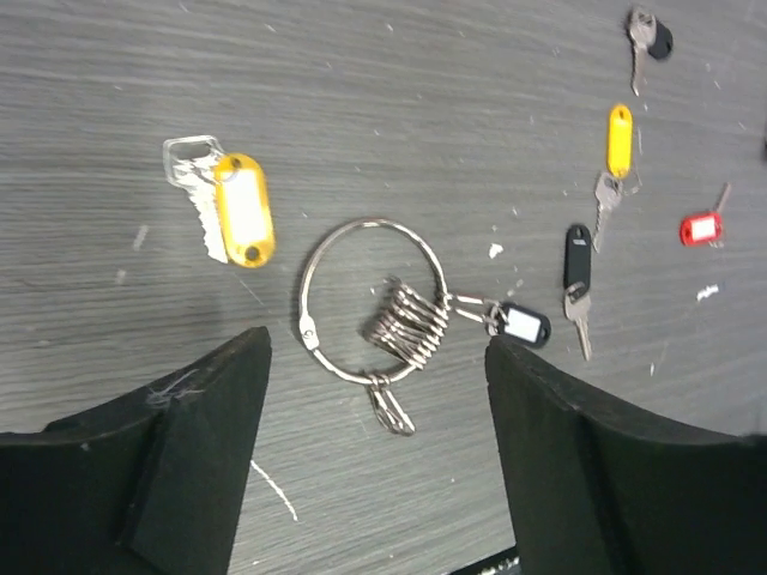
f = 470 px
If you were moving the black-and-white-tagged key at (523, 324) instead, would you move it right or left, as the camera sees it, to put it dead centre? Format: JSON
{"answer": "left"}
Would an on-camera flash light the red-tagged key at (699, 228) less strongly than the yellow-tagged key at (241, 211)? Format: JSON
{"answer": "yes"}
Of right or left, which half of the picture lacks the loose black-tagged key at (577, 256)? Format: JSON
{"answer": "left"}
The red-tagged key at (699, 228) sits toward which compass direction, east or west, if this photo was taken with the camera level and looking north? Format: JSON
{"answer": "east"}
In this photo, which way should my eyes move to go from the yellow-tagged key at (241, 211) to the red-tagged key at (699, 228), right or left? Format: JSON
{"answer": "right"}
